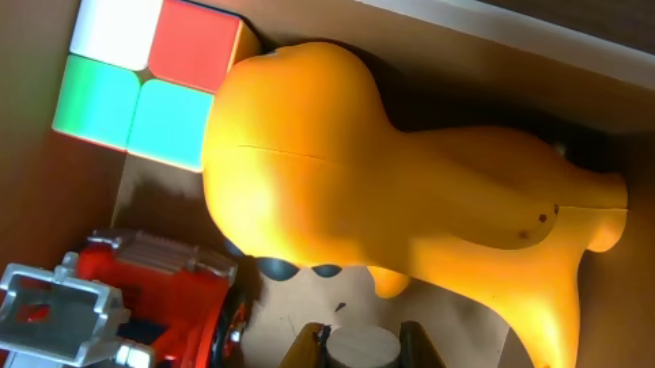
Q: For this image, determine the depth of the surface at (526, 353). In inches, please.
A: 6.7 in
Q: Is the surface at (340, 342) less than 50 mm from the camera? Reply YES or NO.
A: NO
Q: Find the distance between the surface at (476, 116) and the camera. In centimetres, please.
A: 17.6 cm
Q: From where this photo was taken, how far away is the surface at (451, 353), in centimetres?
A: 19.1 cm
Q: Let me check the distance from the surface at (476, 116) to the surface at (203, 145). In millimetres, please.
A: 108 mm
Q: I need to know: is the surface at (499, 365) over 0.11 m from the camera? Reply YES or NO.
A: YES
